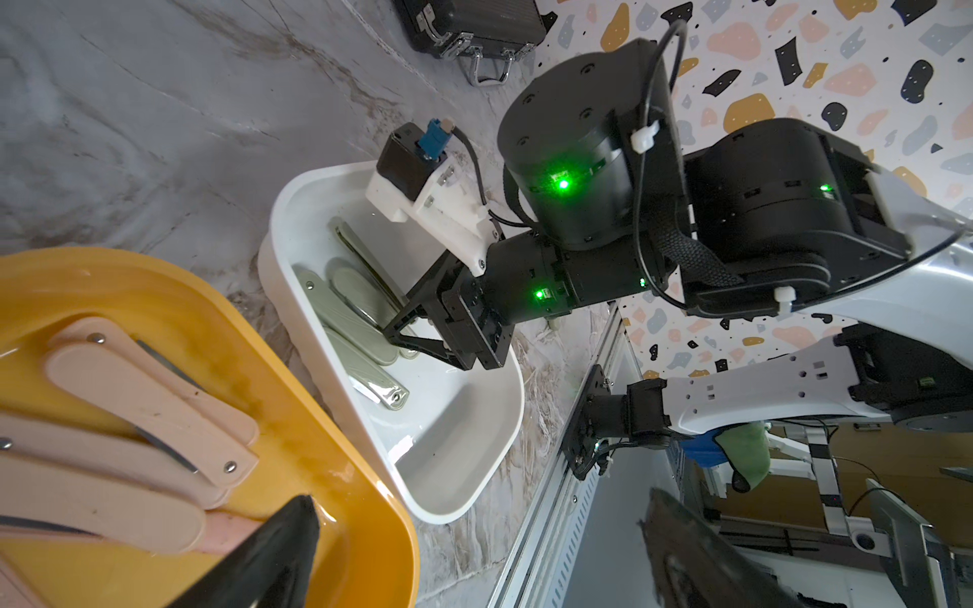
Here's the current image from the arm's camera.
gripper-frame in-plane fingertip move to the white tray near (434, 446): left: 4 centimeters, down: 15 centimeters
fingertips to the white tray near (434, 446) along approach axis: 17 centimeters
